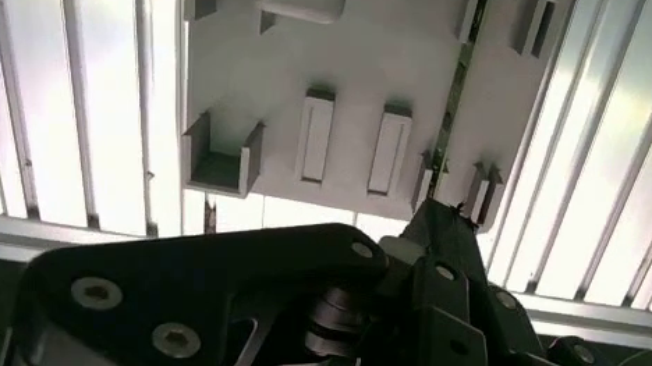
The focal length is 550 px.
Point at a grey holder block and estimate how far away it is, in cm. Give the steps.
Position in the image: (215, 171)
Edges: (181, 148), (260, 159)
Apparent size = sqrt((260 - 181)**2 + (159 - 148)**2) = 80 px
Actual size ~ 4.4 cm
Distance = focal length * actual size / apparent size = 550 * 4.4 / 80 = 30.2 cm
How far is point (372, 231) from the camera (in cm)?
39.1
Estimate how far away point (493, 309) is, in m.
0.121
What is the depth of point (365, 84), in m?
0.328
